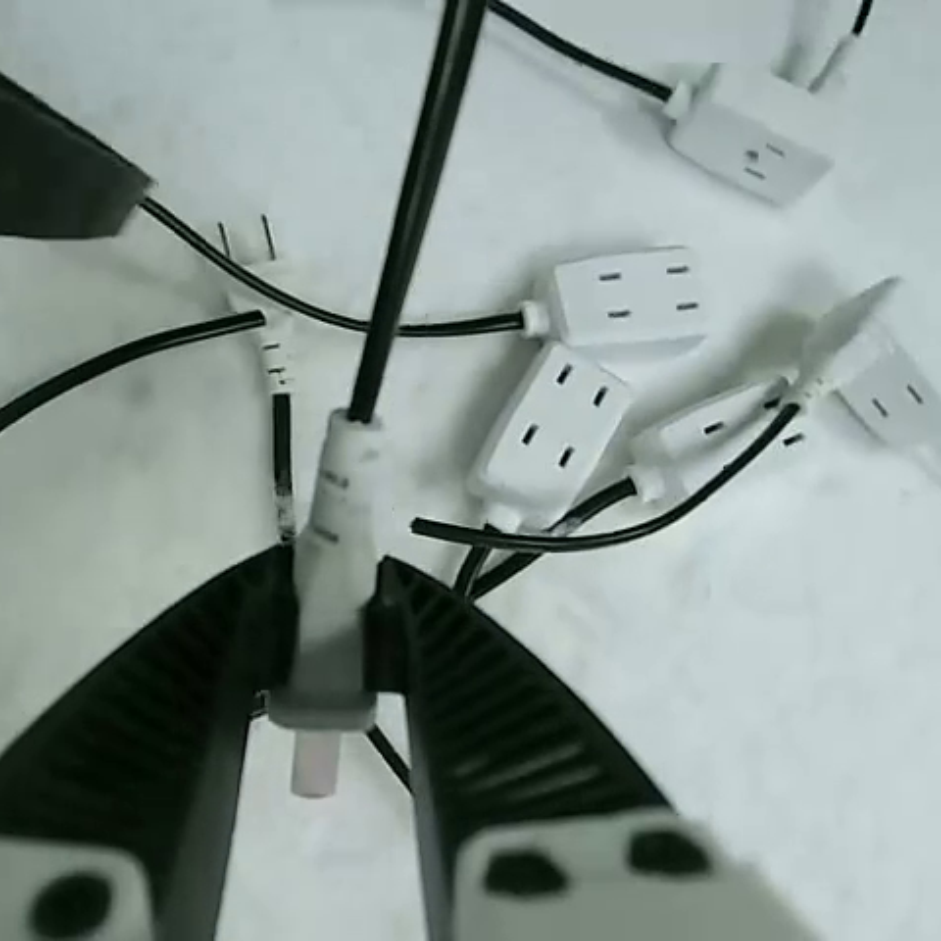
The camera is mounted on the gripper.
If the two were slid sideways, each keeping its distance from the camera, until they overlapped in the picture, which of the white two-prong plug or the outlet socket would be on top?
The white two-prong plug
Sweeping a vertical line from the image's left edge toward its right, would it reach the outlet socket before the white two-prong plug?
No
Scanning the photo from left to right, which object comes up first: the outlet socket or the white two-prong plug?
The white two-prong plug
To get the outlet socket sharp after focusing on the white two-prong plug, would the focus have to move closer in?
No
